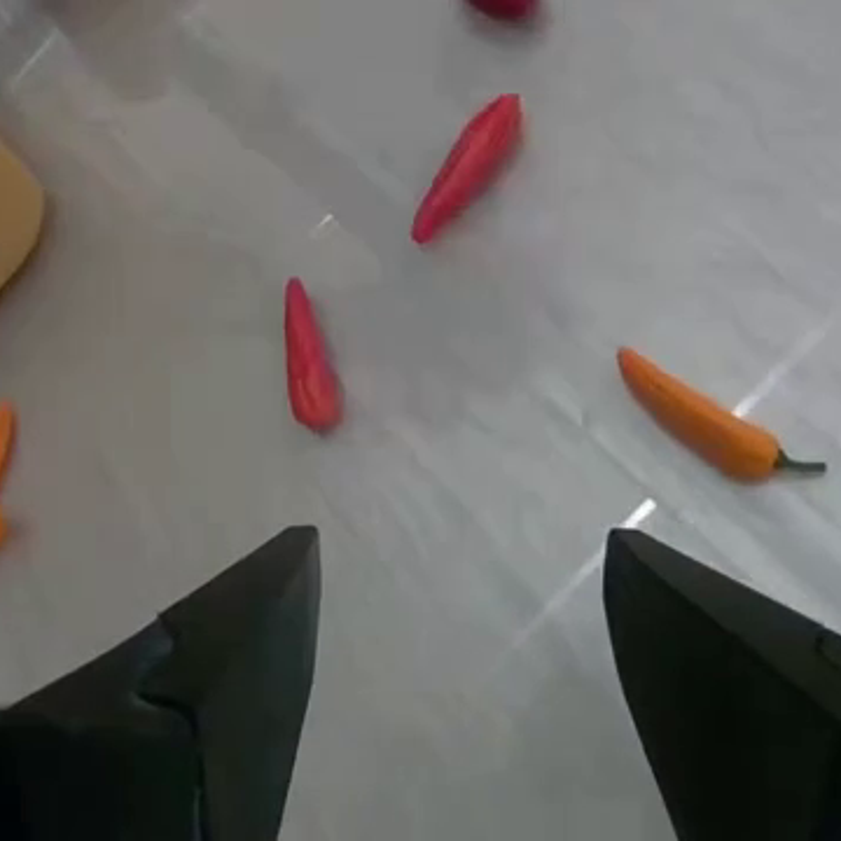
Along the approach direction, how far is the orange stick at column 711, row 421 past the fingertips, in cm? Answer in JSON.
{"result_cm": 9.0}
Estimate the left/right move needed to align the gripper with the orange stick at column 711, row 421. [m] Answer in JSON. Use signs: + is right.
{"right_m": 0.072}
